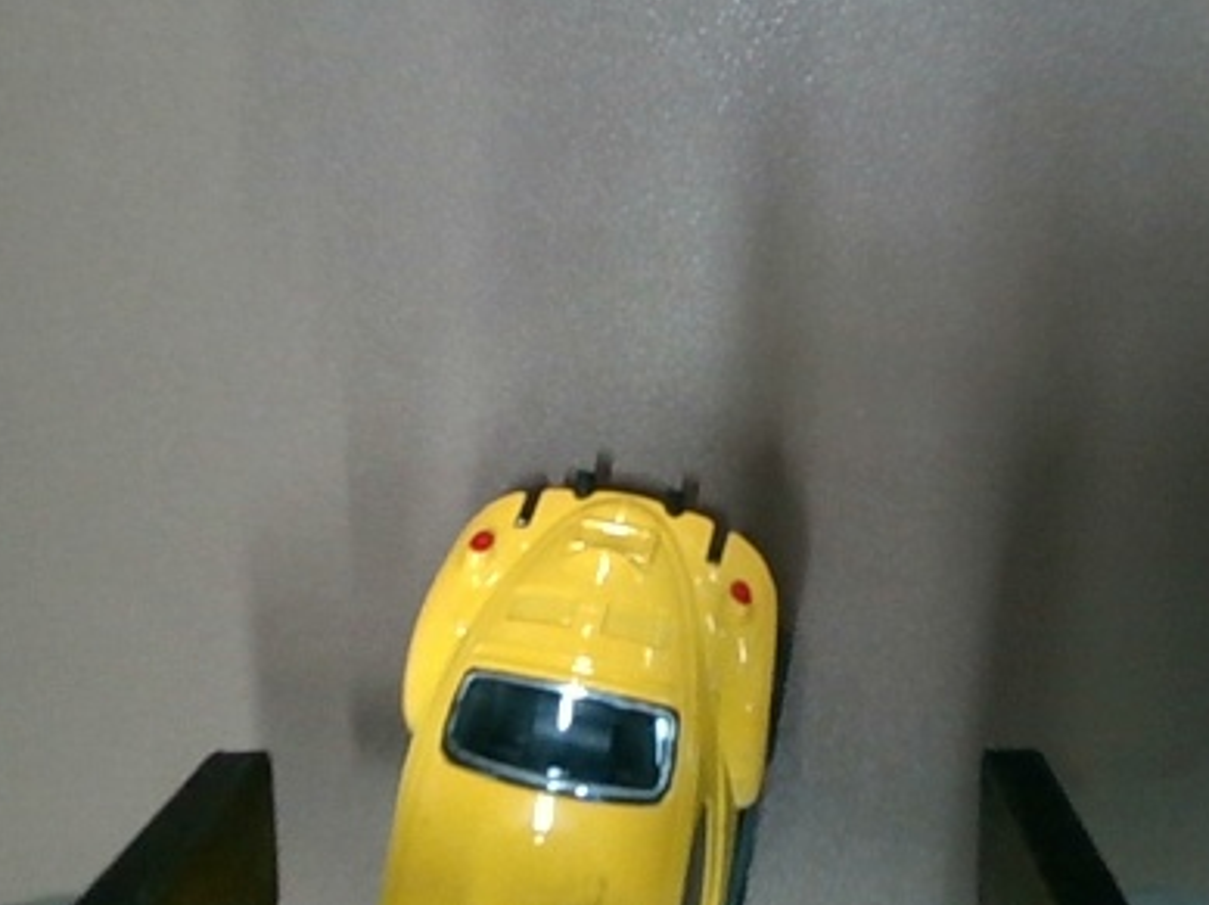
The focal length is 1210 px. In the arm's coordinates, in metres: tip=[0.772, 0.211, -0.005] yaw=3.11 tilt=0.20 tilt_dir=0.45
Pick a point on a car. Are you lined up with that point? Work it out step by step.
Car: pixel (585, 788)
Spot straight below the gripper: (630, 774)
Error right in the picture ≈ 0.003 m
Error up in the picture ≈ 0.015 m
Picture right, in the arm's axes = (cos(yaw), sin(yaw)) = (cos(3.11), sin(3.11)) = (-1.000, 0.032)
Picture up, in the arm's axes = (-sin(yaw), cos(yaw)) = (-0.032, -1.000)
Move = error right × picture right + error up × picture up = 0.003 × (-1.000, 0.032) + 0.015 × (-0.032, -1.000) = (-0.003, -0.015) m
Goal = tip + move = (0.772, 0.211) + (-0.003, -0.015) = (0.769, 0.196) m
Length of the move = √((-0.003)² + (-0.015)²) = 0.015 m
Lined up (within 0.02 m)? 0.015 < 0.02, so yes
